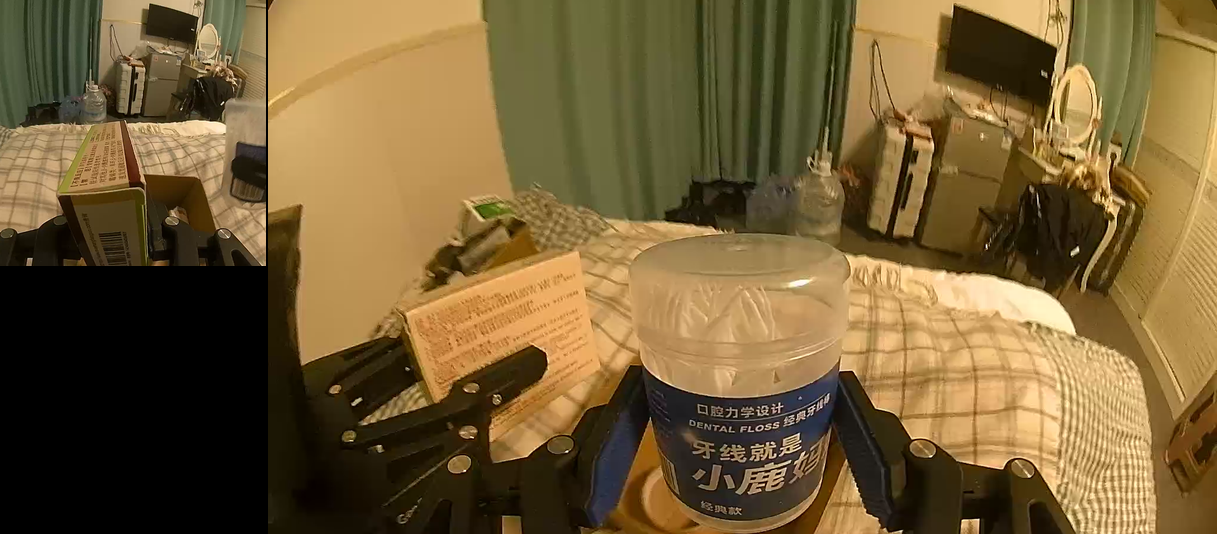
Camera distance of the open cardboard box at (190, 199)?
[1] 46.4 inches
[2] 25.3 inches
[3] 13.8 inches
3
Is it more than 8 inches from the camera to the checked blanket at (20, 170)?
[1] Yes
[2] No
1
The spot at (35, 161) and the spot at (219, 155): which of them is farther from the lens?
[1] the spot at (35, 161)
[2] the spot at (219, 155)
2
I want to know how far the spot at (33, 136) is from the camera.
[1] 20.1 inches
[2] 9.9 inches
1
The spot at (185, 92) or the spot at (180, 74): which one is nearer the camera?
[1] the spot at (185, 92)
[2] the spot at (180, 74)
1
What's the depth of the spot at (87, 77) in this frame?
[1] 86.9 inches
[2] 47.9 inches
1
